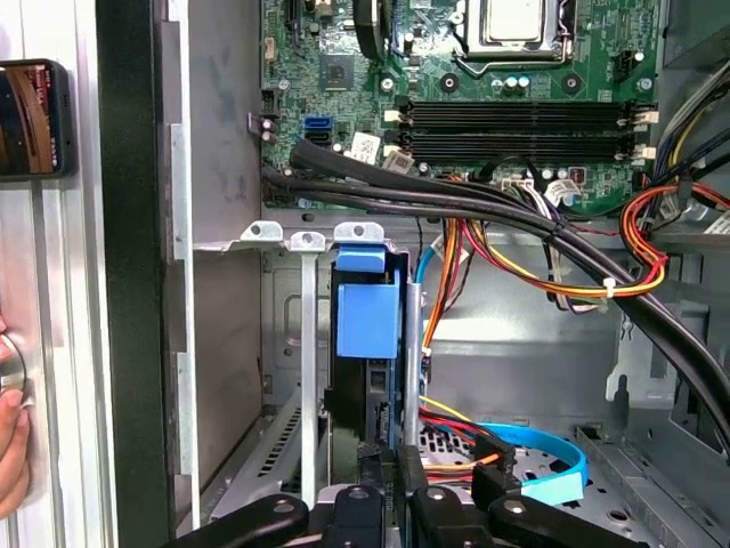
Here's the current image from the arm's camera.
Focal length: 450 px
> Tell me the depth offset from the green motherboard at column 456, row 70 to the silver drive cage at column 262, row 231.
Approx. -12.4cm.
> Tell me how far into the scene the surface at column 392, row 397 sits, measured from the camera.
Approx. 16.7cm.
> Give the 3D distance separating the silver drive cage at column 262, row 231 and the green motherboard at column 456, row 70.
Approx. 19.3cm.
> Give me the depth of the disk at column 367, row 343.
Approx. 15.8cm.
